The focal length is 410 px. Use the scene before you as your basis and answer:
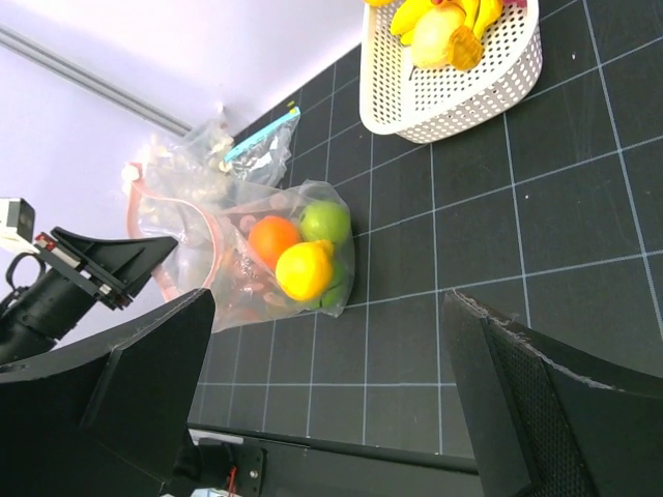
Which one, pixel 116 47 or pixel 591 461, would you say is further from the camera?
pixel 116 47

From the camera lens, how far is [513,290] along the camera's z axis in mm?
425

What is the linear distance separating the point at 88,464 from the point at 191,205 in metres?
0.40

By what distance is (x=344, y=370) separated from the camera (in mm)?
557

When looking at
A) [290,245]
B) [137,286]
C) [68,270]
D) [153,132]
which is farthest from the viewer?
[153,132]

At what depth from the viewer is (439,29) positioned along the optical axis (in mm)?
531

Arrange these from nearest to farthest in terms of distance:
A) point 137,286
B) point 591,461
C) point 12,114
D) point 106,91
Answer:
point 591,461, point 137,286, point 12,114, point 106,91

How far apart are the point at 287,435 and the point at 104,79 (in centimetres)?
88.6

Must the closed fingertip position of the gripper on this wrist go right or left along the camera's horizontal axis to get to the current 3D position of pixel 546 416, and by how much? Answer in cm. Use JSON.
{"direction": "right", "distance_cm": 4.2}

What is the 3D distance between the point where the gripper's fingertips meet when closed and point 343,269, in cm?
41.6

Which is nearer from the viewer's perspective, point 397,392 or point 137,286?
point 137,286

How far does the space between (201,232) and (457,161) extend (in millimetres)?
332

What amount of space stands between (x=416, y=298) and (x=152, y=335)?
1.441ft

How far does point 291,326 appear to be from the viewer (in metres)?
0.67

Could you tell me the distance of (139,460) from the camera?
9.0 cm

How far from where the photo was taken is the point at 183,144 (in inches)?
42.30

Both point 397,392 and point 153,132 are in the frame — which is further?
point 153,132

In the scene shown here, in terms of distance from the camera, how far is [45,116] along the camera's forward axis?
860 millimetres

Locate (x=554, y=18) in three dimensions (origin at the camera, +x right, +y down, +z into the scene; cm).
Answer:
(26.9, -27.9, 48.7)

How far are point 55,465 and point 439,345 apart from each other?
17.34 inches

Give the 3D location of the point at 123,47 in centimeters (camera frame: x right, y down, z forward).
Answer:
(-44.2, -42.5, 84.8)

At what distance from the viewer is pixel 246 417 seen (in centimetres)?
67.7

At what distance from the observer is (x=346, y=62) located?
2.584ft

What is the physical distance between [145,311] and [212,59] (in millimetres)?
578

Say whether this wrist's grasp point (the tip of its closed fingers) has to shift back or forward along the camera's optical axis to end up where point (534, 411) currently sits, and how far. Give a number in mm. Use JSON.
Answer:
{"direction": "back", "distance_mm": 71}

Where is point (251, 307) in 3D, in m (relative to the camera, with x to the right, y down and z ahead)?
(-0.097, 0.070, 0.483)

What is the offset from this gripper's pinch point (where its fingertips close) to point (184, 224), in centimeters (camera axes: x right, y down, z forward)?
(-16.4, -4.5, 30.6)
